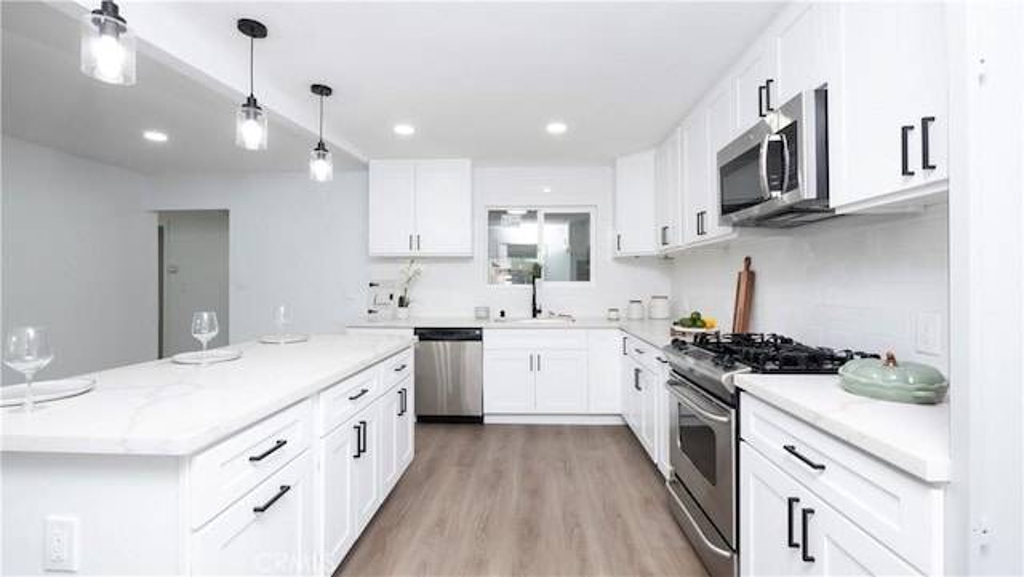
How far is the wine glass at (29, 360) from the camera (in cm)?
117.5
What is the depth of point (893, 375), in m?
1.229
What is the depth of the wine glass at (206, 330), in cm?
179.1
